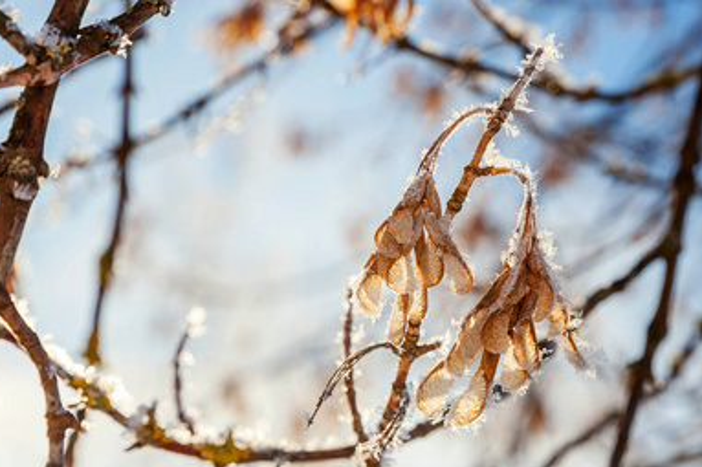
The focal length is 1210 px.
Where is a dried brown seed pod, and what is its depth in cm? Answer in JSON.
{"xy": [475, 392], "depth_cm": 35.4}
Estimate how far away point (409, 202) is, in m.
0.346
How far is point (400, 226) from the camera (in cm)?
34.6
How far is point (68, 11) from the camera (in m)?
0.368
